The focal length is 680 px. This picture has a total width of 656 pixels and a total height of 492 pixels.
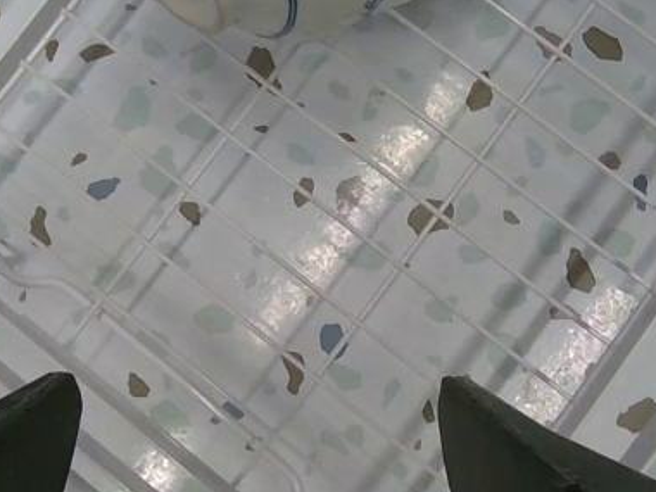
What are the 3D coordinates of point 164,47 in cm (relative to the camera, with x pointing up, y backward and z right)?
(9.3, -31.6, -7.7)

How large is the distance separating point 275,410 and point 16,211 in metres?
0.151

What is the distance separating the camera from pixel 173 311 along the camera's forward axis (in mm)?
302

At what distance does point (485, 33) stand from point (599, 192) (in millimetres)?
90

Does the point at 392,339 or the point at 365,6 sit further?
the point at 392,339

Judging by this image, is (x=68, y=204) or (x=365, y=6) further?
(x=68, y=204)

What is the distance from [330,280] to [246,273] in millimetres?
38

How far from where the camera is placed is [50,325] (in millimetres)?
300

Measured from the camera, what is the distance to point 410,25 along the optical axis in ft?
1.040

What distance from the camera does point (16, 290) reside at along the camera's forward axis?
302mm

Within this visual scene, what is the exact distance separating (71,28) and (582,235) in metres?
0.256

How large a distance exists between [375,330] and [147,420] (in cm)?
11.0

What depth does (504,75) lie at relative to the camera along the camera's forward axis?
317mm

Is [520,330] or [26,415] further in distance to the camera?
[520,330]

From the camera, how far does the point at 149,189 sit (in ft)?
1.012

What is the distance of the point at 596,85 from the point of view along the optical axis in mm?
317

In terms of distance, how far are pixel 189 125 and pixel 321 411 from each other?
145mm

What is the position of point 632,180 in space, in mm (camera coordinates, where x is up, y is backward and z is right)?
(29, -312, 138)

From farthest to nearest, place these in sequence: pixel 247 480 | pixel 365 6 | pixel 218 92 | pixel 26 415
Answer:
pixel 218 92, pixel 247 480, pixel 365 6, pixel 26 415

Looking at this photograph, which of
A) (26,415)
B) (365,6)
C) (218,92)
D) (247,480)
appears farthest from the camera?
(218,92)

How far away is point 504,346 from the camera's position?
300mm

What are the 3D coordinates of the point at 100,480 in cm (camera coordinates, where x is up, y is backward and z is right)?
(-10.6, -29.3, -10.2)

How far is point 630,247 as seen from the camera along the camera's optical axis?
1.012 ft
